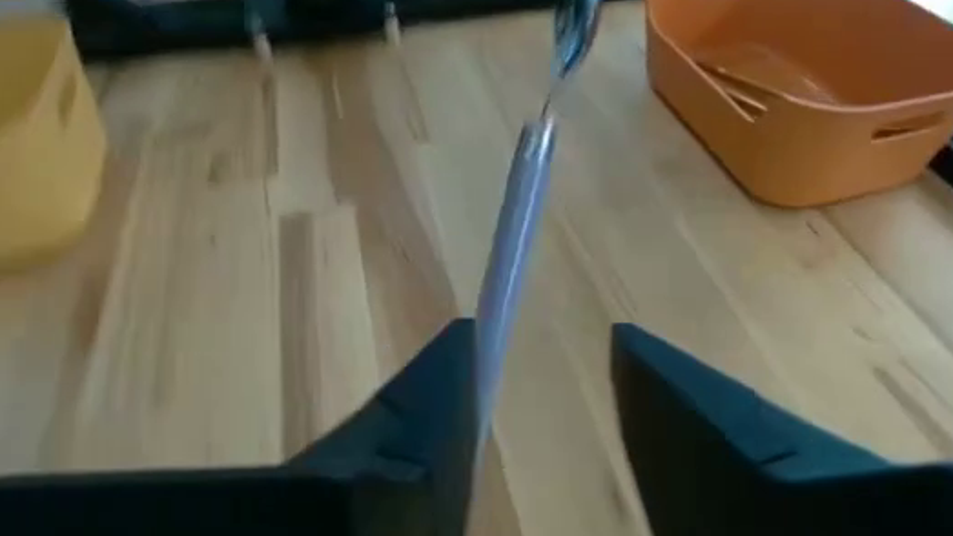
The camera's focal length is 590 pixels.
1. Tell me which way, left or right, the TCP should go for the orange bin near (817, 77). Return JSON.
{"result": "right"}
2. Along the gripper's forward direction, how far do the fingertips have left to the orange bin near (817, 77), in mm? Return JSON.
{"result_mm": 363}
